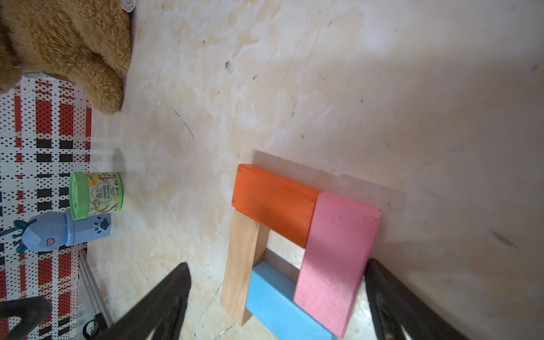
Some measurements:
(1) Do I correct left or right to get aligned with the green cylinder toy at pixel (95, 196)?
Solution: left
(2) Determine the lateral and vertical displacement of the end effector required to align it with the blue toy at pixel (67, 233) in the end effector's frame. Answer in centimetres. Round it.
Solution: left by 34 cm and down by 14 cm
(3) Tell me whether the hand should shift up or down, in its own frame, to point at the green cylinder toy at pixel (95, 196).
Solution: down
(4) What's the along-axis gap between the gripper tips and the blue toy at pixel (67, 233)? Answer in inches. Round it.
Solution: 7 in
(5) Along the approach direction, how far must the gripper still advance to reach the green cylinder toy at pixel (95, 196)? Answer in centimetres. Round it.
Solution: 17 cm
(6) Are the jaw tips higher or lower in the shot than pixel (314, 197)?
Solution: lower
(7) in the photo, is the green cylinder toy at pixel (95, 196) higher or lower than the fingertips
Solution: higher
